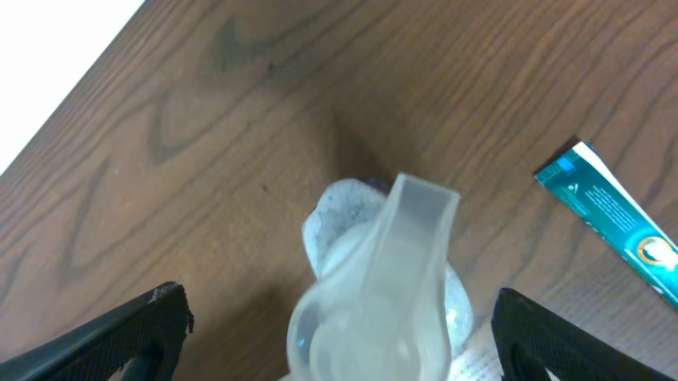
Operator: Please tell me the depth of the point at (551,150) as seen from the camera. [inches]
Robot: 8.3
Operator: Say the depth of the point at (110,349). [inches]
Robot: 2.6
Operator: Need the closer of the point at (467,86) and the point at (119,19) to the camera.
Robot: point at (467,86)
